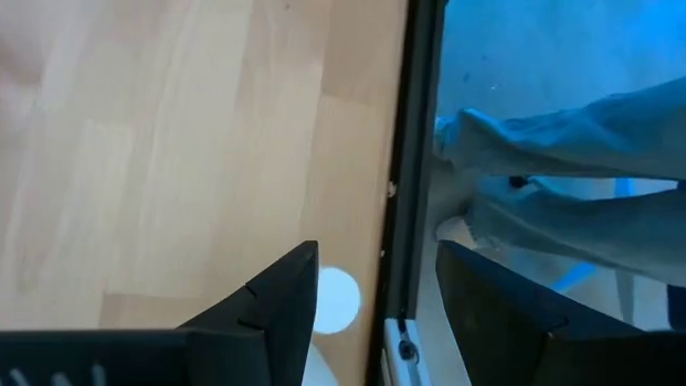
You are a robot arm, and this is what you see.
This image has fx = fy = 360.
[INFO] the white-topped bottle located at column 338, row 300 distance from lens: 14.7 cm.
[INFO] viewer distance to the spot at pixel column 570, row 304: 6.5 cm.
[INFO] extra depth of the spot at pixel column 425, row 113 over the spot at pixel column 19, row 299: 6.8 cm.
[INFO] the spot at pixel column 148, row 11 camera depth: 20.2 cm.
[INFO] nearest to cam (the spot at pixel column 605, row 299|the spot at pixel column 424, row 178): The spot at pixel column 424, row 178.
